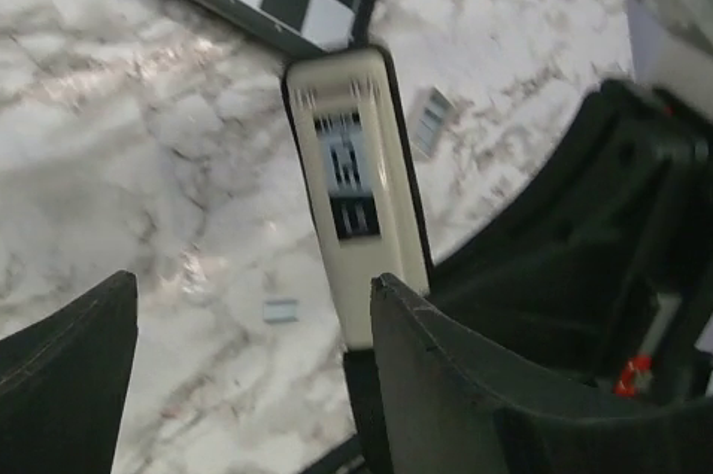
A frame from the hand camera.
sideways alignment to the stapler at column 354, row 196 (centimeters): 2.8 right
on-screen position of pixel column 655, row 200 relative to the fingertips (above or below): above
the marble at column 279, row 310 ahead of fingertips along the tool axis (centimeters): 12.4
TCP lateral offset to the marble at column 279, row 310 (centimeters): 0.6 right
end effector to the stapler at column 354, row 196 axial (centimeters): 3.4
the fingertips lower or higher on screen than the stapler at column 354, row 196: lower
